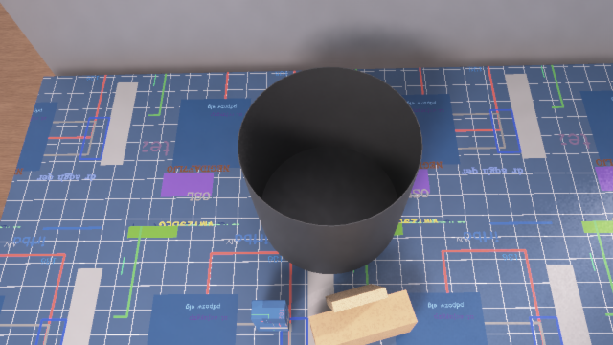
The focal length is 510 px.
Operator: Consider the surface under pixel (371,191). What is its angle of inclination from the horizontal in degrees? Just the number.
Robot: 0
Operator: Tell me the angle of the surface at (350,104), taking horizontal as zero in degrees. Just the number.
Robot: 89
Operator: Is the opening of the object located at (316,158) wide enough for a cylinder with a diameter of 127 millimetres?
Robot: Yes.
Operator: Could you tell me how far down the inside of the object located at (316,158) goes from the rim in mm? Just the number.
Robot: 212
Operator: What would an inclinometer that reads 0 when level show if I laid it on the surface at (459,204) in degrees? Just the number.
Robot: 0
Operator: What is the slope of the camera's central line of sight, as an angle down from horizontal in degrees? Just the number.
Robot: 63
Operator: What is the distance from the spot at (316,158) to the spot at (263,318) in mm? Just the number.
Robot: 311
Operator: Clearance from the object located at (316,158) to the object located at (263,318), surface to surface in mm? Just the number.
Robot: 69
